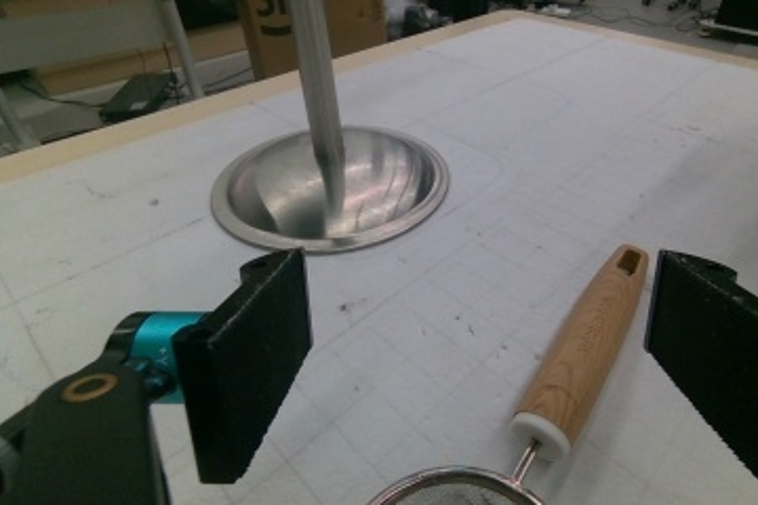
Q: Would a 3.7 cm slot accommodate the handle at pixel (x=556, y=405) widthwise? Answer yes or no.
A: yes
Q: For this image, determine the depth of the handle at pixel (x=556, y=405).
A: 14.9 cm
